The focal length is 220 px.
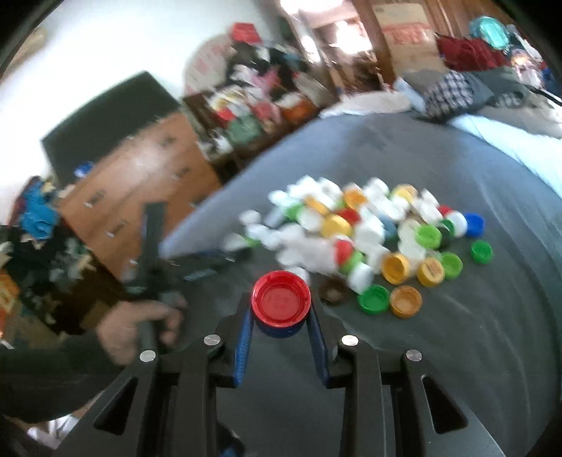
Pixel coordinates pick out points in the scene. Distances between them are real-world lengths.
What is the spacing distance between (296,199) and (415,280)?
21.4cm

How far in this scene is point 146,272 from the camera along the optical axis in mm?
189

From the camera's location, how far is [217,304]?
0.839 ft

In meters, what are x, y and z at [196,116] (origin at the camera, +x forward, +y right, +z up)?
(1.257, -0.561, 0.893)

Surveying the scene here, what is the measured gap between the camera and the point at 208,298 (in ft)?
0.88

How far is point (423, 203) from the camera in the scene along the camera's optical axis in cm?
24.2

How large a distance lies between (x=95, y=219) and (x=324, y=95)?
6.447ft

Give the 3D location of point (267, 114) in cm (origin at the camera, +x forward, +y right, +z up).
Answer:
(135.2, -6.7, 92.5)

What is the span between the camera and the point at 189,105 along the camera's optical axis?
1.20m

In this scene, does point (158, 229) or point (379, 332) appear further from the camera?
point (158, 229)

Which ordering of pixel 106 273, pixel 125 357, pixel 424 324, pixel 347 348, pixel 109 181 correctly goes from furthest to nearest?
pixel 106 273 → pixel 109 181 → pixel 125 357 → pixel 424 324 → pixel 347 348

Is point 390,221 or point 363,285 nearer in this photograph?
point 363,285

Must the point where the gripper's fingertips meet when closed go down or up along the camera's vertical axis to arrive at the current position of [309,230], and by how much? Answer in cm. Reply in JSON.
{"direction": "up", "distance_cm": 5.3}

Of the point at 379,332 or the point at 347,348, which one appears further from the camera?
the point at 379,332

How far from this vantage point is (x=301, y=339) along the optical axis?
0.18 metres

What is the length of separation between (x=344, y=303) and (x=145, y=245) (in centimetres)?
20.7

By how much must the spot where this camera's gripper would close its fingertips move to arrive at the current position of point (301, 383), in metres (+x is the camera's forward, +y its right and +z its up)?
(0.024, 0.020, -0.081)

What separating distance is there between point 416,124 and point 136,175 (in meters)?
1.15

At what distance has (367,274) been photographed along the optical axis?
0.20 meters

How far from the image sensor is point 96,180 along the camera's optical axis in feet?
2.26

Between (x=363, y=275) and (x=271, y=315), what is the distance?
0.407ft

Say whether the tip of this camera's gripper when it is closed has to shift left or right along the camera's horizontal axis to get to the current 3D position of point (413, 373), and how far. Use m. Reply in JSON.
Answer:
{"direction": "right", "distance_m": 0.046}

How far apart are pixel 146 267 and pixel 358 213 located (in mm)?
249

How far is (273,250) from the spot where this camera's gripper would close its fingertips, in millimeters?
172

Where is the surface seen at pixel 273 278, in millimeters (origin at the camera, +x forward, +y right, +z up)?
(111, -2, -18)

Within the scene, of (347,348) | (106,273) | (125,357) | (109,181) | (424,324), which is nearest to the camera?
(347,348)

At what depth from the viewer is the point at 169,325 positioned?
21.6cm
